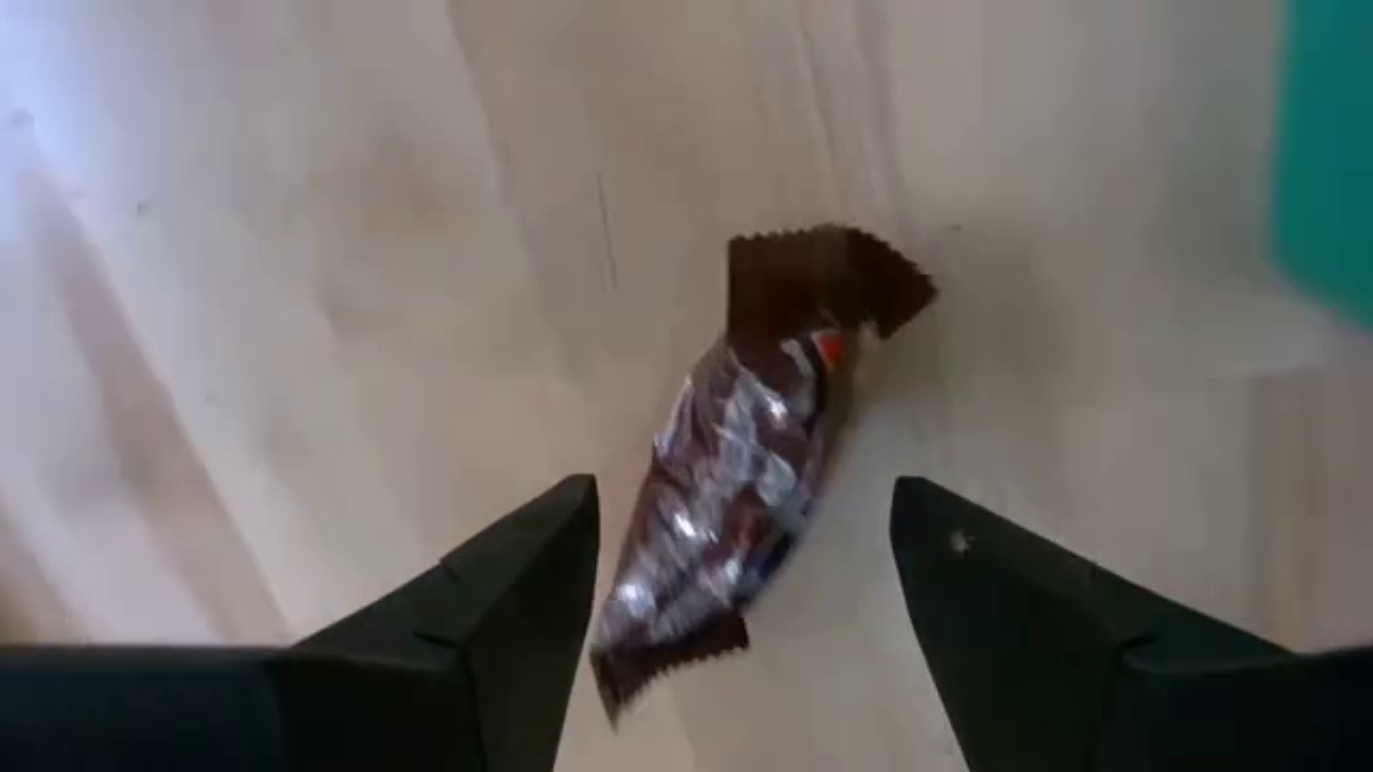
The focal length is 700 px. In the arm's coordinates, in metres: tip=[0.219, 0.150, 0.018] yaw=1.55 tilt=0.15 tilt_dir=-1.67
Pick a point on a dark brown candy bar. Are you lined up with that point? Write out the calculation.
Dark brown candy bar: pixel (741, 483)
Where the gripper would land: (758, 492)
Gap right in the image ≈ -0.003 m
Gap up in the image ≈ 0.001 m
Image right, in the arm's axes = (cos(yaw), sin(yaw)) = (cos(1.55), sin(1.55)) = (0.021, 1.000)
Image up, in the arm's axes = (-sin(yaw), cos(yaw)) = (-1.000, 0.021)
Move = gap right × image right + gap up × image up = -0.003 × (0.021, 1.000) + 0.001 × (-1.000, 0.021) = (-0.001, -0.003) m
New position = tip + move = (0.219, 0.150) + (-0.001, -0.003) = (0.218, 0.147) m
Distance to move = √((-0.001)² + (-0.003)²) = 0.003 m
Lined up (within 0.02 m)? 0.003 < 0.02, so yes
